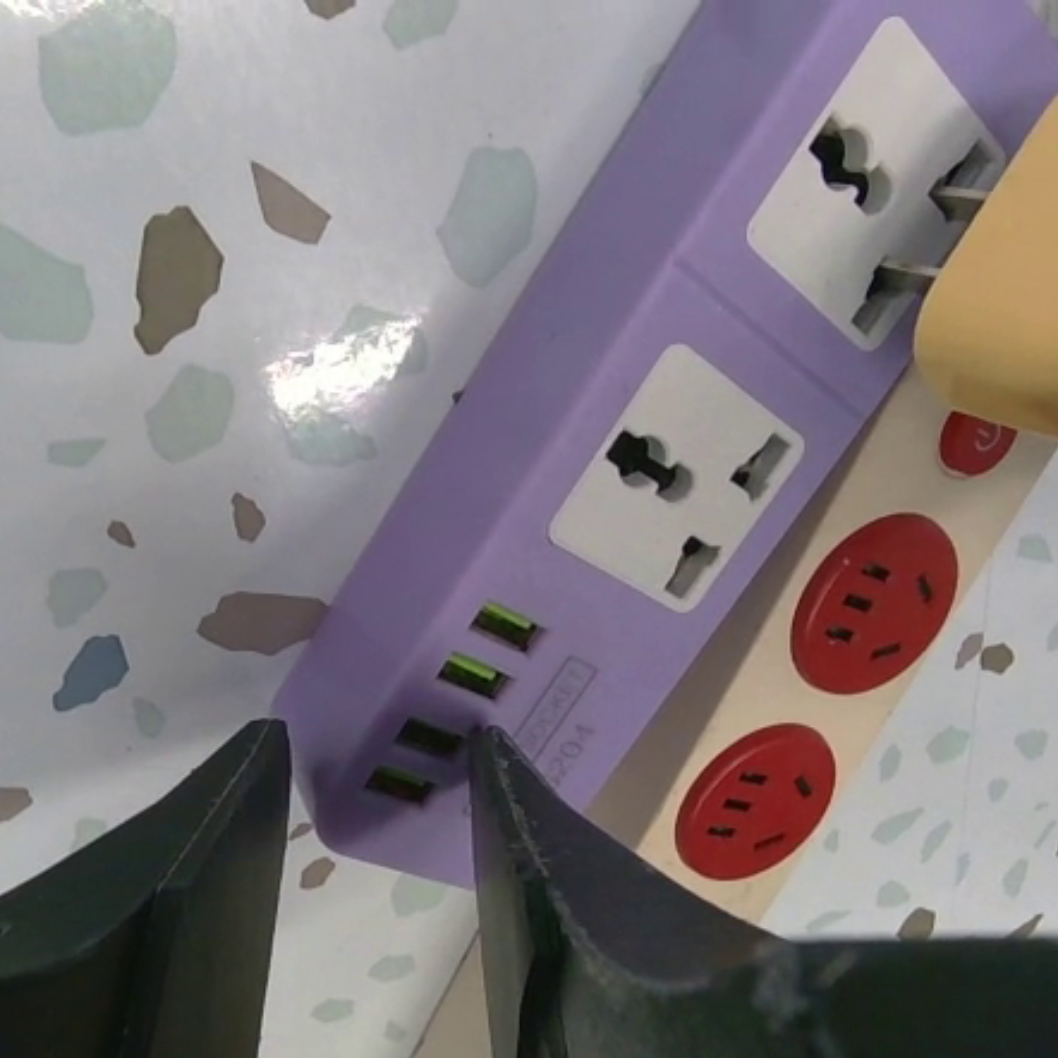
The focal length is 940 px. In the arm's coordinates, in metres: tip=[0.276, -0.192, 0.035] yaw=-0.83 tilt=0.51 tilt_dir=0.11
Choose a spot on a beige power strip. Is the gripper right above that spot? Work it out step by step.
Beige power strip: at (743, 683)
Going straight down, the gripper lands at: (375, 736)
Error right in the image ≈ 0.068 m
Error up in the image ≈ -0.003 m
Image right, in the arm's axes = (cos(yaw), sin(yaw)) = (cos(-0.83), sin(-0.83)) = (0.675, -0.738)
Image up, in the arm's axes = (-sin(yaw), cos(yaw)) = (0.738, 0.675)
Move = error right * image right + error up * image up = 0.068 * (0.675, -0.738) + (-0.003) * (0.738, 0.675) = (0.044, -0.052) m
Target = tip + move = (0.276, -0.192) + (0.044, -0.052) = (0.320, -0.244) m
Length of the move = sqrt(0.044^2 + (-0.052)^2) = 0.068 m
Lined up (within 0.02 m)? 0.068 >= 0.02, so no
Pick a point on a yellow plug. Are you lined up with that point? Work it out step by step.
Yellow plug: at (1047, 324)
Going straight down, the gripper lands at: (375, 736)
Error right in the image ≈ 0.074 m
Error up in the image ≈ 0.066 m
Image right, in the arm's axes = (cos(yaw), sin(yaw)) = (cos(-0.83), sin(-0.83)) = (0.675, -0.738)
Image up, in the arm's axes = (-sin(yaw), cos(yaw)) = (0.738, 0.675)
Move = error right * image right + error up * image up = 0.074 * (0.675, -0.738) + 0.066 * (0.738, 0.675) = (0.099, -0.010) m
Target = tip + move = (0.276, -0.192) + (0.099, -0.010) = (0.375, -0.202) m
Length of the move = sqrt(0.099^2 + (-0.010)^2) = 0.100 m
Lined up (within 0.02 m)? 0.100 >= 0.02, so no
